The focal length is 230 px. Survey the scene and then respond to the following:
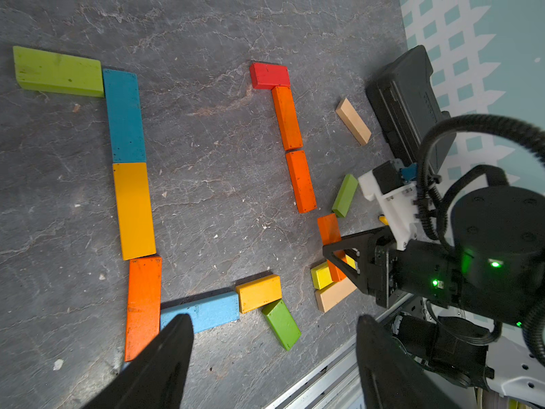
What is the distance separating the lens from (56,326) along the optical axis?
8.02 inches

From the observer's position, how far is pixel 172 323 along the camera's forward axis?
0.285 ft

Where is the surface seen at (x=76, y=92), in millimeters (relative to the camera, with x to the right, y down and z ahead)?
(-189, -101, 216)

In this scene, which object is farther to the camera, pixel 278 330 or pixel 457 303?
pixel 278 330

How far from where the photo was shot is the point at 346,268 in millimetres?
308

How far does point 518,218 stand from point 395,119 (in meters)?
0.36

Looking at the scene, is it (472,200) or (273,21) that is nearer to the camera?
(472,200)

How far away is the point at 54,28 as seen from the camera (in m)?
0.22

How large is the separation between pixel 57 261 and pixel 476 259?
345 millimetres

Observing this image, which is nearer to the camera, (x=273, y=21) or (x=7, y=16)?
(x=7, y=16)

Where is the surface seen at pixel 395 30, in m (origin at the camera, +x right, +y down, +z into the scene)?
(0.317, -0.420, 0.578)

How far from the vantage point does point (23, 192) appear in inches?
7.79

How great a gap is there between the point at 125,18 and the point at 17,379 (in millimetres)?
336

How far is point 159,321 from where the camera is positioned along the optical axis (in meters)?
0.24

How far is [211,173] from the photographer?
28.8 centimetres

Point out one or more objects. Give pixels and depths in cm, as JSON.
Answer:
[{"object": "tan block", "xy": [353, 122], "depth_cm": 43.1}]

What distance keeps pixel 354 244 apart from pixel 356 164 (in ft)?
0.68

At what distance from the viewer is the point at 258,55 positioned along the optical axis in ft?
1.12
